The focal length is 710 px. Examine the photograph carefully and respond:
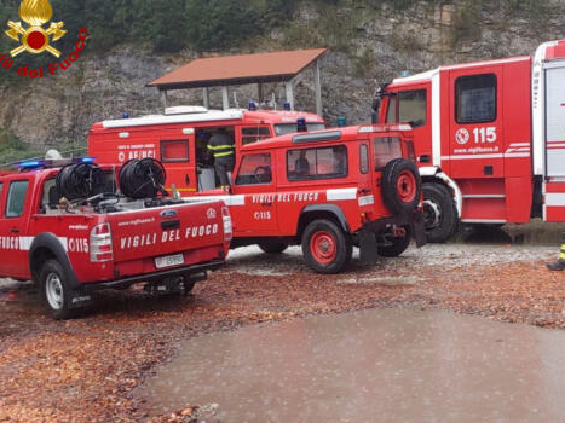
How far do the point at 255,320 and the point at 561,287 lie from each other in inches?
139

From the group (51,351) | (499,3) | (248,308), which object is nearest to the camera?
(51,351)

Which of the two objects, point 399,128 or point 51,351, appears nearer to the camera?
point 51,351

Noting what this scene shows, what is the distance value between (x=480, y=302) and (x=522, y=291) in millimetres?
685

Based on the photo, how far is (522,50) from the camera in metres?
28.5

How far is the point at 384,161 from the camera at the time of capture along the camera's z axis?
10.1 meters

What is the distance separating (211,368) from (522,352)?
2.56m

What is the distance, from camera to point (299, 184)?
10.2 metres

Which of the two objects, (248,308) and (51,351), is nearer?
(51,351)

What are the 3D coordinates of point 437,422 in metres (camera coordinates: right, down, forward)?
(0.98, 1.33, 4.44)

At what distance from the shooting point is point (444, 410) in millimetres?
4622

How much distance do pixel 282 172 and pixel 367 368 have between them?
5.14 metres

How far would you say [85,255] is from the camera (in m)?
7.53

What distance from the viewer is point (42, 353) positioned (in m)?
6.60

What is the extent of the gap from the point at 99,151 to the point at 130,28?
68.0ft

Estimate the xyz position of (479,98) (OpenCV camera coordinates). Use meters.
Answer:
(3.38, -1.94, 12.04)

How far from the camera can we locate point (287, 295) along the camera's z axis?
28.3 ft

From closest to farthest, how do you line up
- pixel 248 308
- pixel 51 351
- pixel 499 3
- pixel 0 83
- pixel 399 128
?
pixel 51 351
pixel 248 308
pixel 399 128
pixel 499 3
pixel 0 83

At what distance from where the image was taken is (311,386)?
5304 mm

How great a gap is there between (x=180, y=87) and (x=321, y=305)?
52.1ft

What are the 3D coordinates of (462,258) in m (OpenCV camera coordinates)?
(2.75, 0.71, 10.73)

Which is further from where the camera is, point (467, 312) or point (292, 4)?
point (292, 4)

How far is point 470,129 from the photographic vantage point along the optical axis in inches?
477
